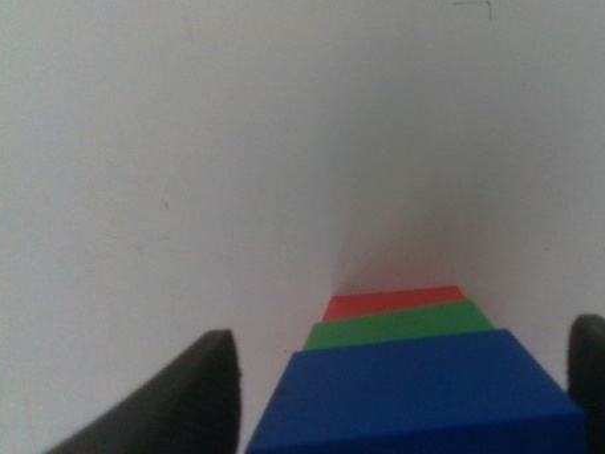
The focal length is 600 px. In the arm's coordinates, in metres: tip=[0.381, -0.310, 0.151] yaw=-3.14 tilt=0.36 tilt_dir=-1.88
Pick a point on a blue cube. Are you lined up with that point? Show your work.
Blue cube: at (411, 398)
Spot straight below the gripper: (412, 371)
Error right in the image ~ -0.001 m
Error up in the image ~ -0.004 m
Image right, in the arm's axes = (cos(yaw), sin(yaw)) = (cos(-3.14), sin(-3.14)) = (-1.000, -0.002)
Image up, in the arm's axes = (-sin(yaw), cos(yaw)) = (0.002, -1.000)
Move = error right * image right + error up * image up = -0.001 * (-1.000, -0.002) + (-0.004) * (0.002, -1.000) = (0.001, 0.004) m
Goal = tip + move = (0.381, -0.310) + (0.001, 0.004) = (0.382, -0.306) m
Length of the move = sqrt(0.001**2 + 0.004**2) = 0.004 m
Lined up (within 0.02 m)? 0.004 < 0.02, so yes
